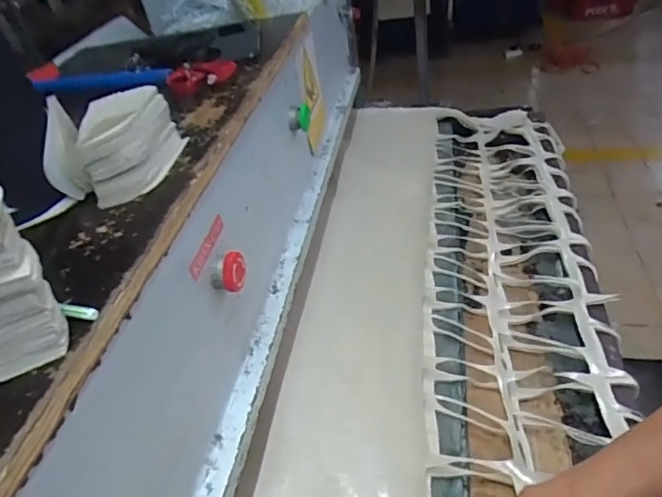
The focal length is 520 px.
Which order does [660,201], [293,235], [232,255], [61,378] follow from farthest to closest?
[660,201]
[293,235]
[232,255]
[61,378]

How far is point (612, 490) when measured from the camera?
15.72 inches

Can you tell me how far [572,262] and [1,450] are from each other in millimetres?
681

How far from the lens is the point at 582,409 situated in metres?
0.571

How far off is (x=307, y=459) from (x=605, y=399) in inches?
12.65

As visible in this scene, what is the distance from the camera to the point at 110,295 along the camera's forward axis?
0.350 meters

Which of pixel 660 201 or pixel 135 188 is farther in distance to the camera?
pixel 660 201

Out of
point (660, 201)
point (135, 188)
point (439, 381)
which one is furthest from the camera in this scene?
point (660, 201)

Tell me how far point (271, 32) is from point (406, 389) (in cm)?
62.4

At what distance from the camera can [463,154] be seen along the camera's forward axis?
3.297ft

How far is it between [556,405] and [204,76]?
0.565m

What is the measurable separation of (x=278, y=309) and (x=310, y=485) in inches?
7.85

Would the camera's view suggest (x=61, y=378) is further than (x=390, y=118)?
No

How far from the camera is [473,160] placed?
3.242ft

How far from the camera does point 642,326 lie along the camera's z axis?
186.6 cm

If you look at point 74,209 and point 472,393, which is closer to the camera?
point 74,209

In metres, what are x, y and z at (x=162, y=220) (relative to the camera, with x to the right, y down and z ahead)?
(-0.134, -0.022, 0.408)

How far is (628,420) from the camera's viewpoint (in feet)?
1.711

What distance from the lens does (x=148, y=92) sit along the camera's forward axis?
483 mm

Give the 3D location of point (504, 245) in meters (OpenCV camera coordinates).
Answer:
(0.256, -0.005, 0.759)

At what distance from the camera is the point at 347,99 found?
43.56 inches

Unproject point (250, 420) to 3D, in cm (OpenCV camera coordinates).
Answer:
(-8.1, 17.2, 51.6)

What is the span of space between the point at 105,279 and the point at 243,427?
0.221 metres
